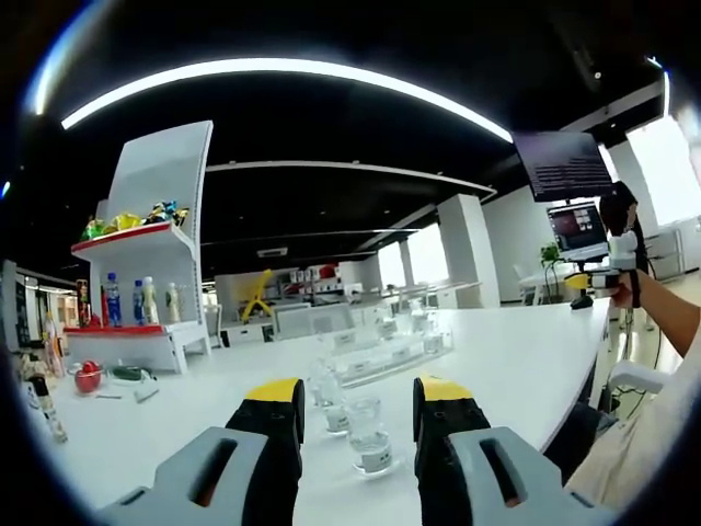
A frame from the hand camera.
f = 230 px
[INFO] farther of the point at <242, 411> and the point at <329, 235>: The point at <329, 235>
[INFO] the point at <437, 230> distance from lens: 5.32 m
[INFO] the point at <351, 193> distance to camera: 4.10 m
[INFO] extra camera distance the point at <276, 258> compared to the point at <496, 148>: 2.99 m
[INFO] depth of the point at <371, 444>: 0.18 m
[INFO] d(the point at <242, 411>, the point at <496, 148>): 4.24 m
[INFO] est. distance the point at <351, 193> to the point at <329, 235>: 1.92 m
